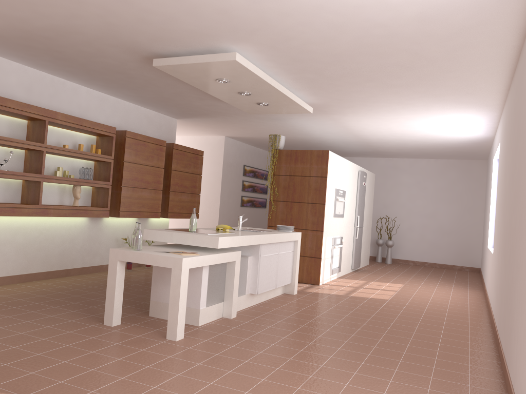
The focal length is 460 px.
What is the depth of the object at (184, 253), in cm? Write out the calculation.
Edges: (167, 252), (198, 253)
Actual size ~ 25.7 cm
Size in pixels = sqrt((198 - 167)**2 + (253 - 252)**2) = 31 px
Distance from the camera = focal length * actual size / size in pixels = 460 * 25.7 / 31 = 381.4 cm
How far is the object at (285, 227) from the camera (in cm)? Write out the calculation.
Edges: (276, 226), (294, 227)
Actual size ~ 23.2 cm
Size in pixels = sqrt((294 - 276)**2 + (227 - 226)**2) = 18 px
Distance from the camera = focal length * actual size / size in pixels = 460 * 23.2 / 18 = 592.9 cm
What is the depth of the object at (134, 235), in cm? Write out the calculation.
Edges: (138, 222), (131, 246)
Actual size ~ 22.6 cm
Size in pixels = sqrt((138 - 131)**2 + (246 - 222)**2) = 25 px
Distance from the camera = focal length * actual size / size in pixels = 460 * 22.6 / 25 = 415.8 cm
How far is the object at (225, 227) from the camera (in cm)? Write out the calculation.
Edges: (215, 228), (233, 228)
Actual size ~ 18.7 cm
Size in pixels = 233 - 215 = 18 px
Distance from the camera = focal length * actual size / size in pixels = 460 * 18.7 / 18 = 477.9 cm
